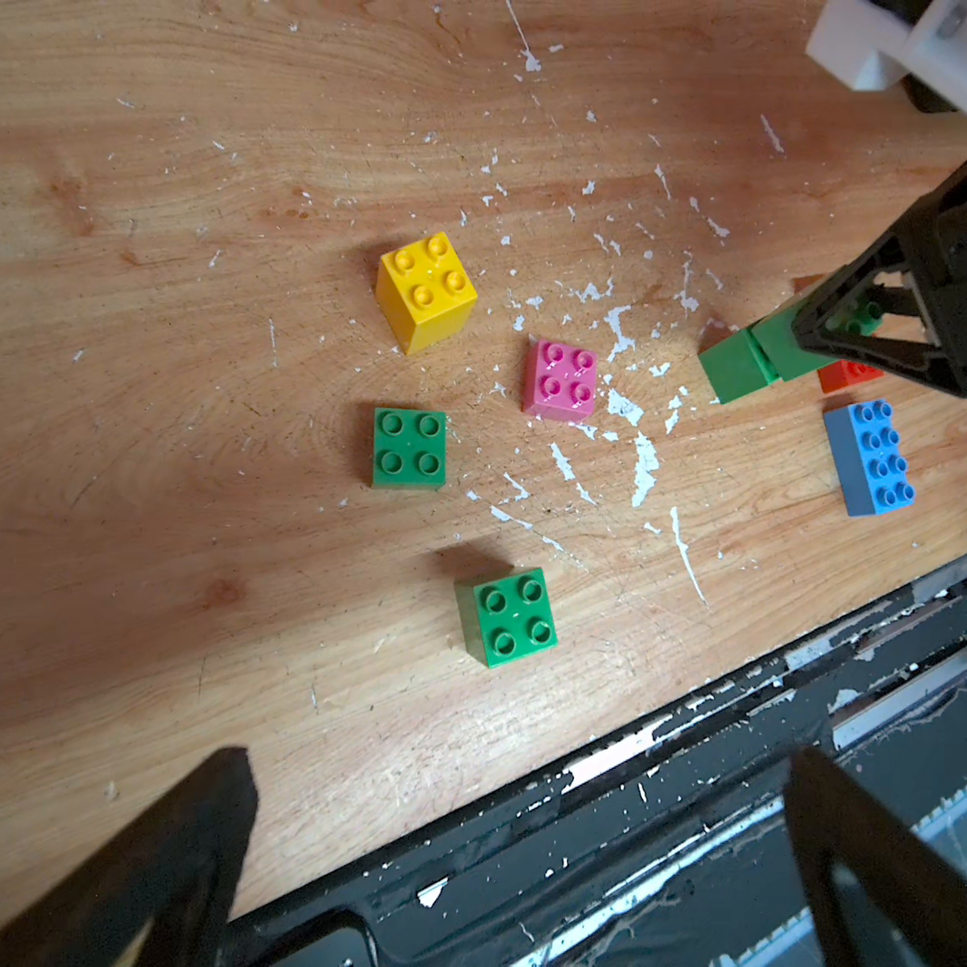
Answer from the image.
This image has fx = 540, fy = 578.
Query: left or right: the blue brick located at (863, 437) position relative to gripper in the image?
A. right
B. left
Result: A. right
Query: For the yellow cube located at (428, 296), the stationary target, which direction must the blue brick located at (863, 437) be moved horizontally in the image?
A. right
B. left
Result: B. left
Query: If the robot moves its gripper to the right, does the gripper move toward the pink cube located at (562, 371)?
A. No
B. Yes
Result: B. Yes
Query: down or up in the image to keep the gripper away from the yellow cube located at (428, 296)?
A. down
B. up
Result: A. down
